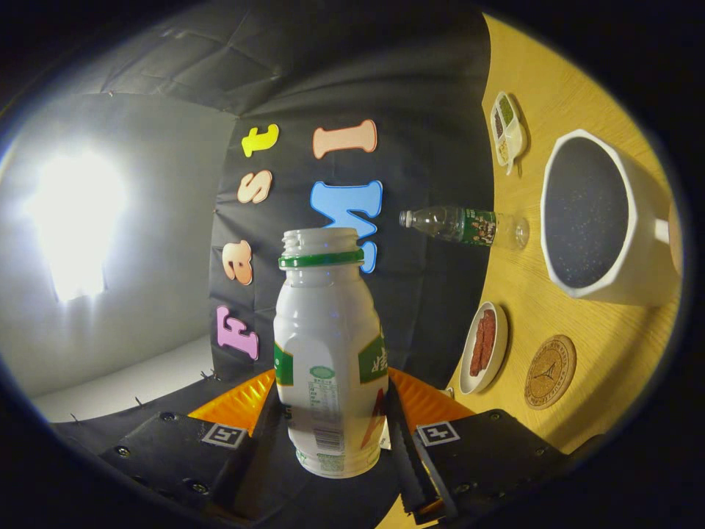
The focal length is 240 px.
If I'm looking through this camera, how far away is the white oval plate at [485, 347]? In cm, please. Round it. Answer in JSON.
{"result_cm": 35}
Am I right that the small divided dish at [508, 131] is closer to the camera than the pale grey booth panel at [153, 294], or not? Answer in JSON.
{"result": true}
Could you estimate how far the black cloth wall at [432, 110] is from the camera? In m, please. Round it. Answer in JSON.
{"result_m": 0.67}
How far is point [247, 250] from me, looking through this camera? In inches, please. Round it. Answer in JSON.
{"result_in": 41}
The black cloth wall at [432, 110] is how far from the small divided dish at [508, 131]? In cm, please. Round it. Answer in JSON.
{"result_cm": 50}
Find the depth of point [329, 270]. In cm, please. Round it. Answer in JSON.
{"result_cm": 9}
